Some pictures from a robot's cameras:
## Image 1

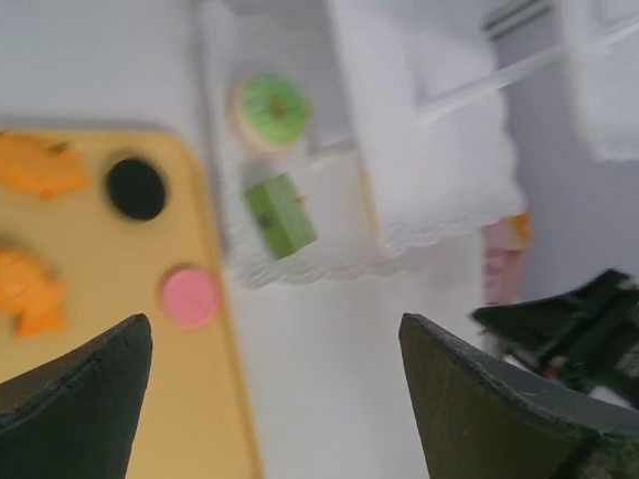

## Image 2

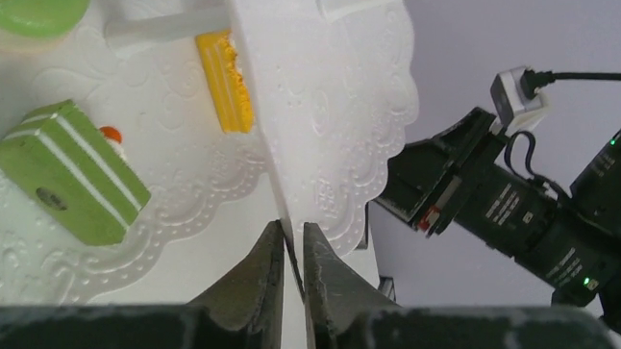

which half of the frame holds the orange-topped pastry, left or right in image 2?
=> left
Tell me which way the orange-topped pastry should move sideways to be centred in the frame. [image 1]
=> right
